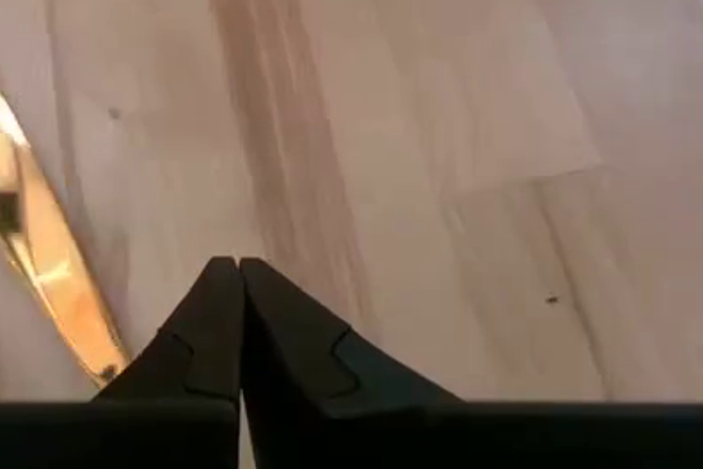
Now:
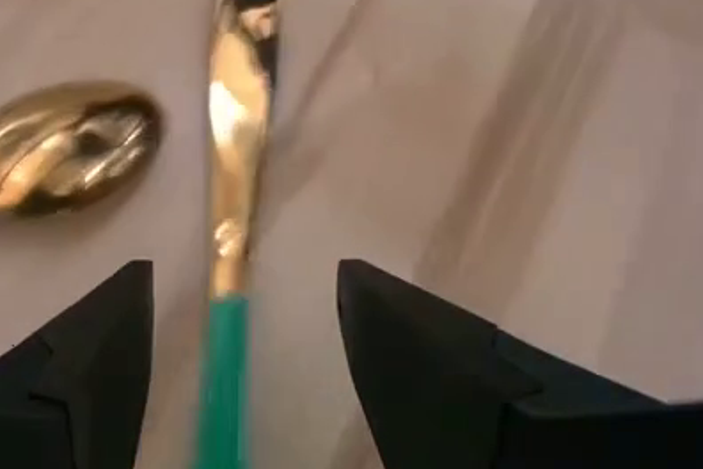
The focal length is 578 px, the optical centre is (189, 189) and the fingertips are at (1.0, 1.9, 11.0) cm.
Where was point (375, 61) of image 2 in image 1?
[109, 105]
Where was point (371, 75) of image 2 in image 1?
[115, 121]
